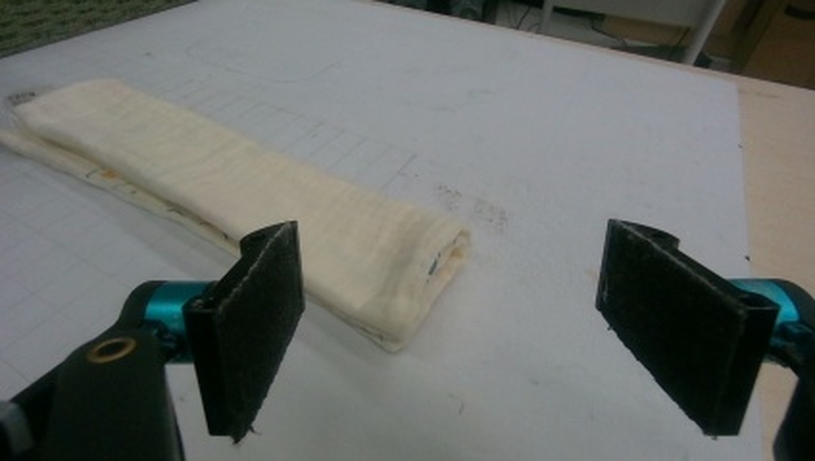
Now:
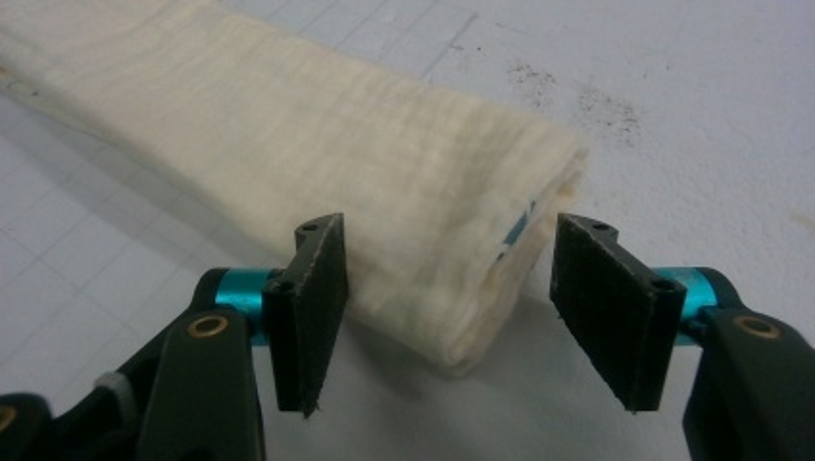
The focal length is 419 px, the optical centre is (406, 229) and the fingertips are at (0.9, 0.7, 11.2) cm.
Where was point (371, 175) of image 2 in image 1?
[350, 243]
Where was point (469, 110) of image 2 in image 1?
[408, 210]
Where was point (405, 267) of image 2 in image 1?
[371, 288]
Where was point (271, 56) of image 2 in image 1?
[293, 176]
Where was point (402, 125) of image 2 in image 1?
[369, 217]
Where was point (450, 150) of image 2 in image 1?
[395, 230]
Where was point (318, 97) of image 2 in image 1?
[320, 200]
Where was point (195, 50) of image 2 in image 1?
[246, 170]
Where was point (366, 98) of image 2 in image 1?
[348, 202]
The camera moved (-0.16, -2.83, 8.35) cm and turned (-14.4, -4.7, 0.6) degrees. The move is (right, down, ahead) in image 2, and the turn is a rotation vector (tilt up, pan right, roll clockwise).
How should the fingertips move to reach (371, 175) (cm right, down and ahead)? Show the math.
In image 1: (350, 243)
Lens distortion: small
Corrected for the turn = (350, 243) rotated by (14.4, 4.7, -0.6) degrees = (384, 137)
Disparity in y = 137 - 175 = -38 px
Pixels from centre = 137 - 229 = -92 px
Depth = (focal length × move down - pixels from centre × move ahead) / disparity = (419 × (-2.83) - (-92) × 8.35) / (-38) = (-1185.77 - (-768.2)) / (-38) = -417.57 / (-38) = 11.0 cm
Right of the camera = (x - centre x) × depth / focal length = (371 - 406) × 11.0 / 419 = -0.9 cm
Down from the camera = (y - centre y) × depth / focal length = (175 - 229) × 11.0 / 419 = -1.4 cm
From the fingertips = (right, down, depth) - fingertips = (-0.9, -1.4, 11.0) - (0.9, 0.7, 11.2) = (-1.8, -2.1, -0.2) cm
If I closed now, would that point be between the fingertips? no
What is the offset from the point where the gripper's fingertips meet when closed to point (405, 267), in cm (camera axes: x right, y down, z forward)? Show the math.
In image 1: (371, 288)
Lens distortion: small
Corrected for the turn = (371, 288) rotated by (14.4, 4.7, -0.6) degrees = (406, 182)
Disparity in y = 182 - 267 = -85 px
Pixels from centre = 182 - 229 = -47 px
Depth = (focal length × move down - pixels from centre × move ahead) / disparity = (419 × (-2.83) - (-47) × 8.35) / (-85) = (-1185.77 - (-392.45)) / (-85) = -793.32 / (-85) = 9.3 cm
Right of the camera = (x - centre x) × depth / focal length = (405 - 406) × 9.3 / 419 = 0.0 cm
Down from the camera = (y - centre y) × depth / focal length = (267 - 229) × 9.3 / 419 = 0.8 cm
From the fingertips = (right, down, depth) - fingertips = (0.0, 0.8, 9.3) - (0.9, 0.7, 11.2) = (-0.9, 0.1, -1.9) cm
If I closed now, would that point be between the fingertips? yes
